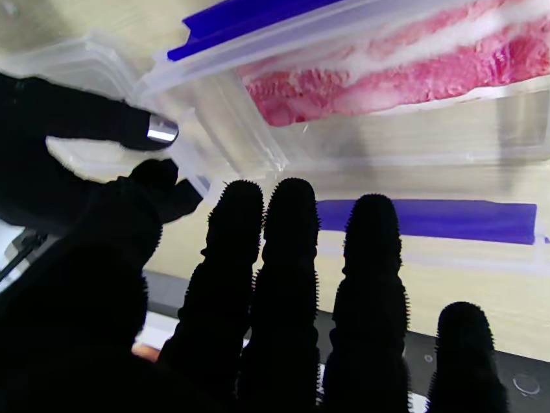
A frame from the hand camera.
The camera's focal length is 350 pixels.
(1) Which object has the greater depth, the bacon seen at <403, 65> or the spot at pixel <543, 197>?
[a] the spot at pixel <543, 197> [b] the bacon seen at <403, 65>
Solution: [a] the spot at pixel <543, 197>
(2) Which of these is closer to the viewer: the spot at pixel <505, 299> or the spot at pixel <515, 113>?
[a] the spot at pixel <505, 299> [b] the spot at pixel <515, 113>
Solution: [b] the spot at pixel <515, 113>
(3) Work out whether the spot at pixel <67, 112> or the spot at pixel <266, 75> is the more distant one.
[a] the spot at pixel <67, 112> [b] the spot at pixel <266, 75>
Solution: [b] the spot at pixel <266, 75>
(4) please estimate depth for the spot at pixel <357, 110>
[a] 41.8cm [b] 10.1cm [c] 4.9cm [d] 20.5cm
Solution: [d] 20.5cm
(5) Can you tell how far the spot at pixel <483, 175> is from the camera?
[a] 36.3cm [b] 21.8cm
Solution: [b] 21.8cm
